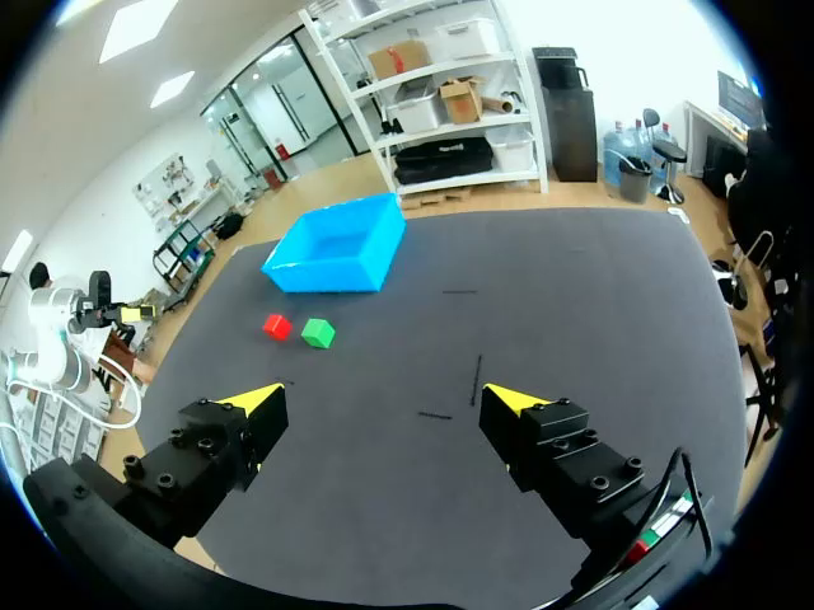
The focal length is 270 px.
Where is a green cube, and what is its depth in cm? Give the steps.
Pixel: (318, 332)
Edge pixels: (304, 325), (333, 340)
Size in the image = sqrt((333 - 304)^2 + (340 - 325)^2) = 33 px
Real size ≈ 4.6 cm
Distance = focal length * real size / size in the image = 270 * 4.6 / 33 = 37.6 cm
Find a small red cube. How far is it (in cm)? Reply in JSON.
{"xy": [277, 327], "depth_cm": 40.5}
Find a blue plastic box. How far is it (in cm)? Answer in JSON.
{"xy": [335, 243], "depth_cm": 54.5}
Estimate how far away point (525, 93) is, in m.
1.10
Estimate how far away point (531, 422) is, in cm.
6.7
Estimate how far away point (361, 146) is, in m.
3.27
